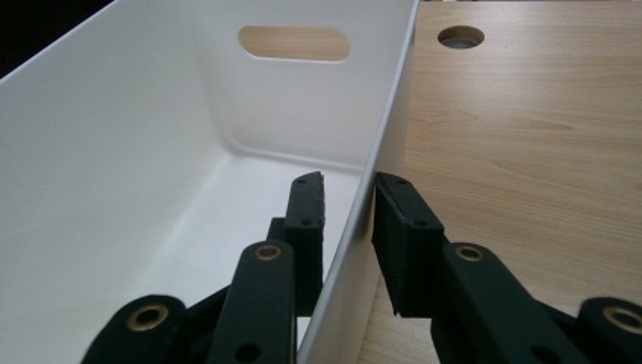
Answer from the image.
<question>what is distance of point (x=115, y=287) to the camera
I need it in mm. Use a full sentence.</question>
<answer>From where the picture was taken, point (x=115, y=287) is about 217 millimetres away.</answer>
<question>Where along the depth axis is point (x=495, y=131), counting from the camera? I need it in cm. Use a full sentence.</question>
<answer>The range from the camera to point (x=495, y=131) is 28 centimetres.</answer>
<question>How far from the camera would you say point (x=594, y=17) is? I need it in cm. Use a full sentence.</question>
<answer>The camera is separated from point (x=594, y=17) by 36 centimetres.</answer>
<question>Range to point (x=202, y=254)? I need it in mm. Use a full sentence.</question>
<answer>Relative to the camera, point (x=202, y=254) sits at a depth of 238 millimetres.</answer>
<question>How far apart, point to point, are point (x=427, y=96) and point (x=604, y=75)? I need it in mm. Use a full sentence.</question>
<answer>Between point (x=427, y=96) and point (x=604, y=75), the distance is 159 millimetres.</answer>
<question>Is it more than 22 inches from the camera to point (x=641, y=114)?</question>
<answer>no</answer>
